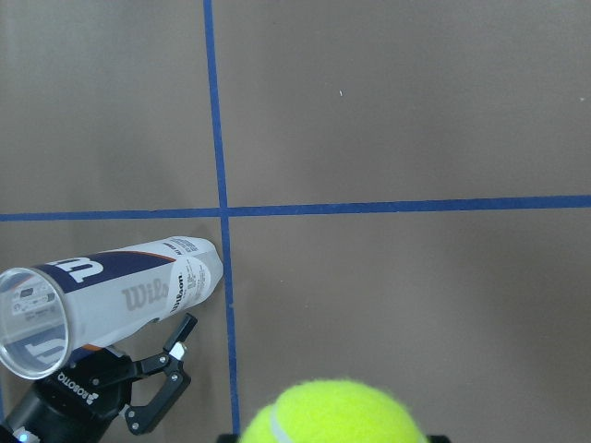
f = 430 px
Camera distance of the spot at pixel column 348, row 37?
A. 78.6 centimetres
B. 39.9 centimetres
B
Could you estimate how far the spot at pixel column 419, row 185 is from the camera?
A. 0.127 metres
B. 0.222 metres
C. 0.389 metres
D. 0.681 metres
C
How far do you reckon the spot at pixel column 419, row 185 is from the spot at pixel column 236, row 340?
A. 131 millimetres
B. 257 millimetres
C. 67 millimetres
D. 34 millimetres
B
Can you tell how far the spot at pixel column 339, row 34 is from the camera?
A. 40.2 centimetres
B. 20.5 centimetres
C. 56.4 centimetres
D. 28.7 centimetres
A
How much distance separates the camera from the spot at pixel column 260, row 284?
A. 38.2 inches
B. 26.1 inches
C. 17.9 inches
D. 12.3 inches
C
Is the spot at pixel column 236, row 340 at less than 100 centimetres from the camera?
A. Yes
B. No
A
